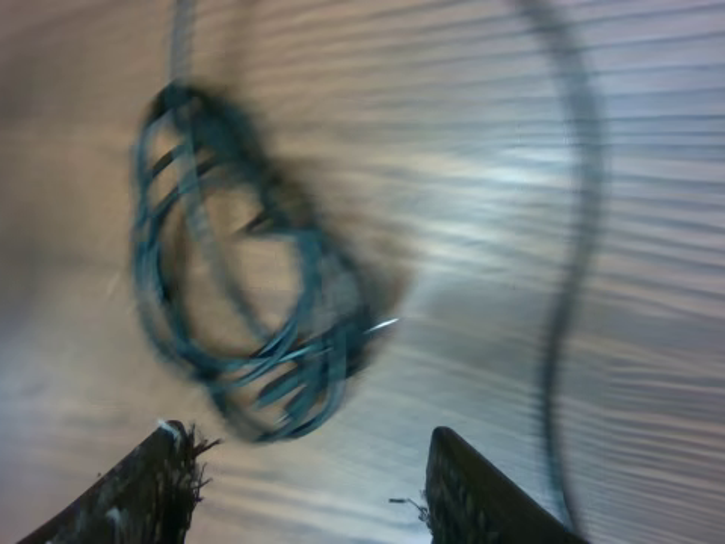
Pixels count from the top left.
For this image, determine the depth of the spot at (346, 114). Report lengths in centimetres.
21.4cm.
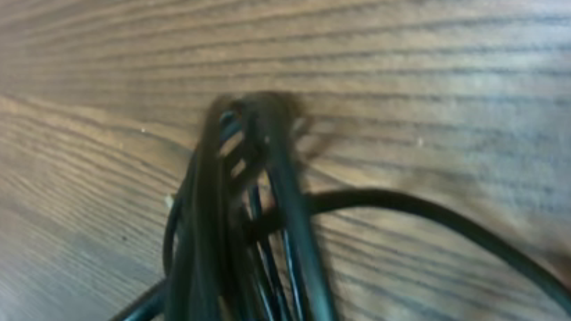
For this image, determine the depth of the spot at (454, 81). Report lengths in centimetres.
13.6cm.
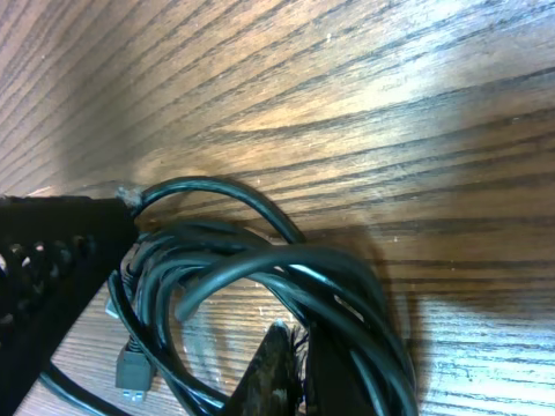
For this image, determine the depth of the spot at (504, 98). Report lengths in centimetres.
7.8cm.
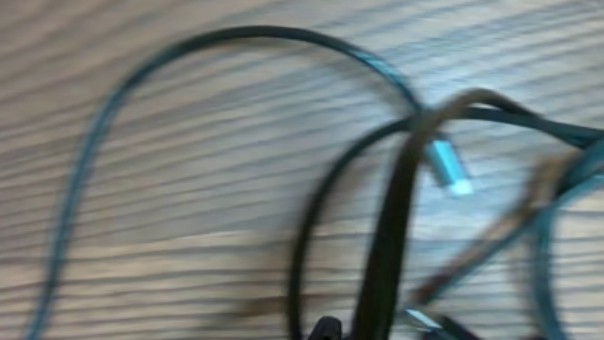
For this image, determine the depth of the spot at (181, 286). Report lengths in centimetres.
21.5cm.
